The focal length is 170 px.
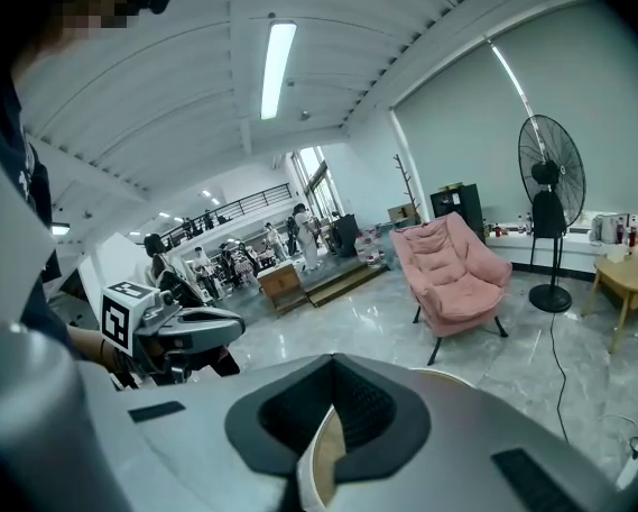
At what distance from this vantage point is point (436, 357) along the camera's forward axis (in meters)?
0.920

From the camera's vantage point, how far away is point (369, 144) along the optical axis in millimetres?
2787

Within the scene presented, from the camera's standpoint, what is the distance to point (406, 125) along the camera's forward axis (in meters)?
2.133

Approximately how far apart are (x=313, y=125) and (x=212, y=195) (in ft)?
20.007

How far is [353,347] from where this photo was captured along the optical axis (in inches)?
56.16

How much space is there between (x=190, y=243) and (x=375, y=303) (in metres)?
8.343

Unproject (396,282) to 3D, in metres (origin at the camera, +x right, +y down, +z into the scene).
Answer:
(1.127, 0.377, 2.292)

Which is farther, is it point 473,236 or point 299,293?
point 299,293

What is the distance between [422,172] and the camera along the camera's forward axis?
2.268 m

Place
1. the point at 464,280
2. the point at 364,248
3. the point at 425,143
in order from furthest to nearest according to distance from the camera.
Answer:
the point at 364,248, the point at 425,143, the point at 464,280

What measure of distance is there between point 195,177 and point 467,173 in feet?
13.612

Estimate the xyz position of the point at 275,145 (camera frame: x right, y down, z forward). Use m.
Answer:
(-0.818, -2.026, 2.812)

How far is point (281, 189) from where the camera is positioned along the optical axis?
7.092 meters

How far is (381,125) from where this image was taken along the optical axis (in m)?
2.352

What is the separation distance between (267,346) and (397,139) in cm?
357.5

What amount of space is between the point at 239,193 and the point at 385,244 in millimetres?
6619

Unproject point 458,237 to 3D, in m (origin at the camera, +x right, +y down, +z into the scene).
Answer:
(1.107, -0.168, 1.107)

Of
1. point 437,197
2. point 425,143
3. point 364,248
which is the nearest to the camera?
point 437,197

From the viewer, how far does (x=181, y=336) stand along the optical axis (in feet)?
0.487

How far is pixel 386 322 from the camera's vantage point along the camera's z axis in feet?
5.140

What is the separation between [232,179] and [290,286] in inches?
249.96

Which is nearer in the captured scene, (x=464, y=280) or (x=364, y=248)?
(x=464, y=280)

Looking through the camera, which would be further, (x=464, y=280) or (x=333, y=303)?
(x=333, y=303)
